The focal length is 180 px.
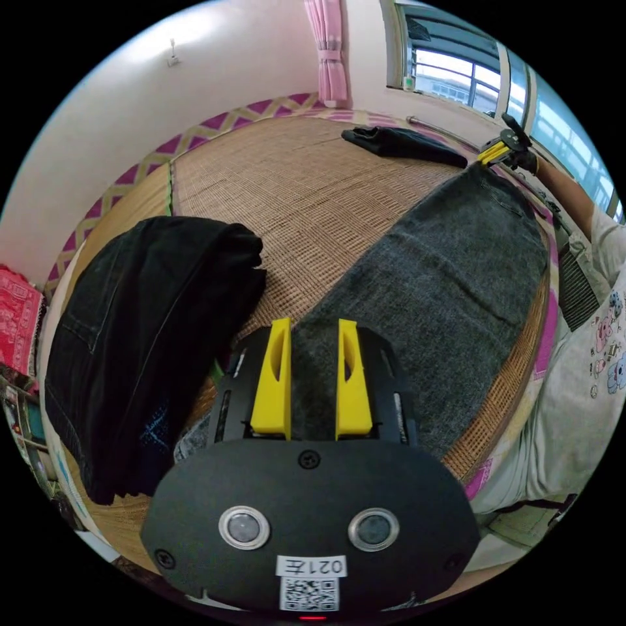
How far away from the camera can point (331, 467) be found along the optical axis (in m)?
0.043
